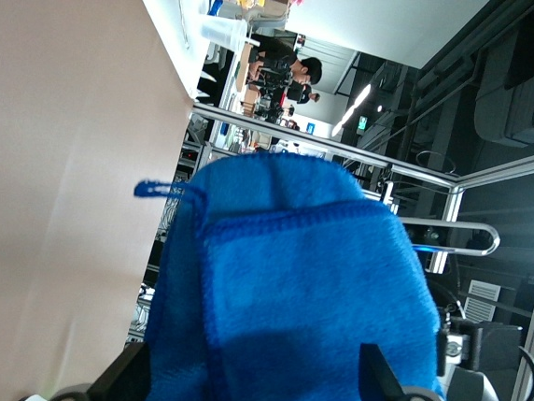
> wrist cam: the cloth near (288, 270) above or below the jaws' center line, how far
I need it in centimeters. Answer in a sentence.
The gripper's vertical error to the cloth near (288, 270), expressed in its own frame, is 4.4 centimetres up.
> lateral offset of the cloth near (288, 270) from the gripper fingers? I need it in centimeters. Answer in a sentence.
The TCP must translate sideways to align with the cloth near (288, 270), by 1.5 centimetres right.
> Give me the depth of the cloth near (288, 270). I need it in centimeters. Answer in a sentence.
Seen from the camera, the cloth near (288, 270) lies at a depth of 16.0 centimetres.
